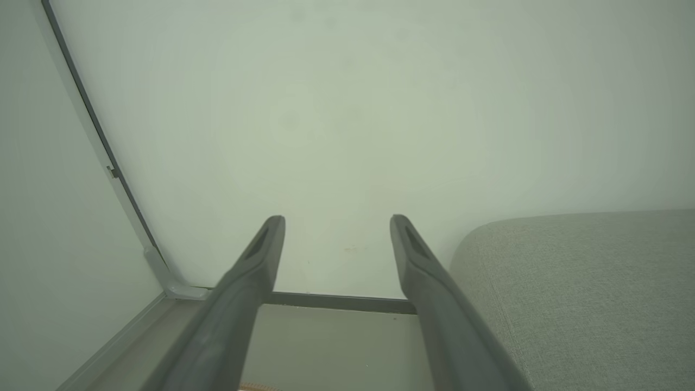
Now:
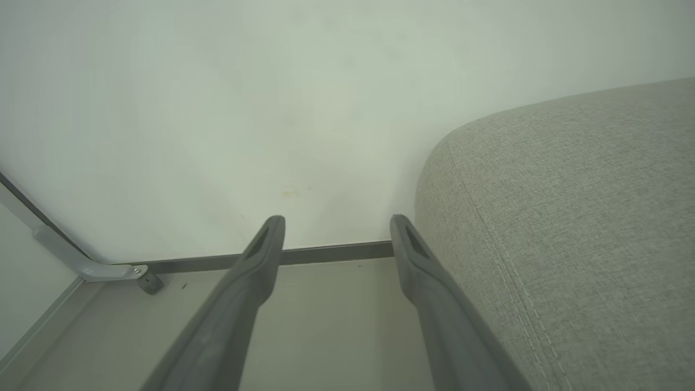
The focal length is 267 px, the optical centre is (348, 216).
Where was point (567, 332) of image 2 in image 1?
[528, 344]
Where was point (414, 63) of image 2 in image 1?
[455, 180]
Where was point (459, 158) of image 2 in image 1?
[481, 248]
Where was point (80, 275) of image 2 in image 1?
[165, 291]
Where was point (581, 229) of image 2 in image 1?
[543, 298]
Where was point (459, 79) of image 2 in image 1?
[485, 193]
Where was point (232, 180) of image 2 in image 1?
[311, 236]
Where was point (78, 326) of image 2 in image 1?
[152, 333]
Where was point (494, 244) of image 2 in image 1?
[498, 301]
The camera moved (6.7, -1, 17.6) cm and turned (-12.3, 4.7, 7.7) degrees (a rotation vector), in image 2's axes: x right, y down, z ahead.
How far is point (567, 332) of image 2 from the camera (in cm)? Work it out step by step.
In image 1: (528, 344)
Lens distortion: too large to triangulate
Estimated depth ≈ 12.5 cm
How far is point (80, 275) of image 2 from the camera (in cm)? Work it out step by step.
In image 1: (165, 291)
Lens distortion: too large to triangulate
Estimated depth ≈ 69.1 cm
